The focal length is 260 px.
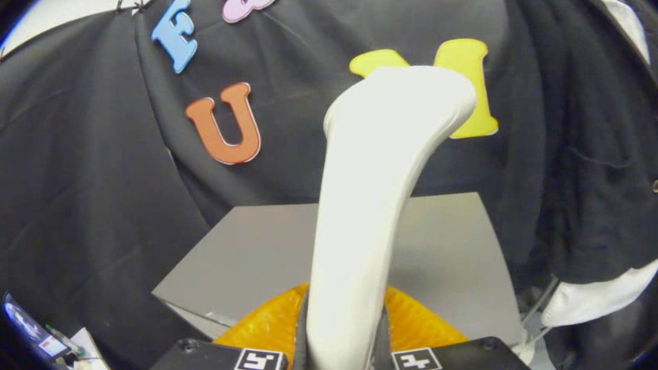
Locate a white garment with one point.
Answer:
(595,294)

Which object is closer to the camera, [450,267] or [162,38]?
[450,267]

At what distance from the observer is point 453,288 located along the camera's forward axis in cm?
23.1

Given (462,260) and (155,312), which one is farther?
(155,312)

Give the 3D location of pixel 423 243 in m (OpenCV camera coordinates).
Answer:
(0.125, 0.091, 0.316)

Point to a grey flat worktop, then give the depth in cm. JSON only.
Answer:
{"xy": [455, 251], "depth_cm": 28.4}

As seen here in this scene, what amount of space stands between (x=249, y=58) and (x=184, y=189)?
2.200ft

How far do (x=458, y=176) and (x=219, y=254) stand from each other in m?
0.653

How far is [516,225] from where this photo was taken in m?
0.677

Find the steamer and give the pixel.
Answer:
(376,212)

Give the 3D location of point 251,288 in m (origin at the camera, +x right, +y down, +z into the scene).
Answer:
(-0.107, 0.161, 0.307)

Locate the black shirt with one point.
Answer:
(583, 133)

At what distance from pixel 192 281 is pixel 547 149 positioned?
3.032 ft

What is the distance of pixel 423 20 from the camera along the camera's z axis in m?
0.481

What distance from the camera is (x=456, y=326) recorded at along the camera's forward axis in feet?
0.603

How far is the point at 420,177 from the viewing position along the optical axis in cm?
72.1

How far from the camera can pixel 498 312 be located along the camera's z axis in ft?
0.586

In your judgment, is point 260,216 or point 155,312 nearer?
point 260,216

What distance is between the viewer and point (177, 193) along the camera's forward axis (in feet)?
3.105

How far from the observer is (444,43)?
0.498 meters

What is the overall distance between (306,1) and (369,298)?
2.556ft
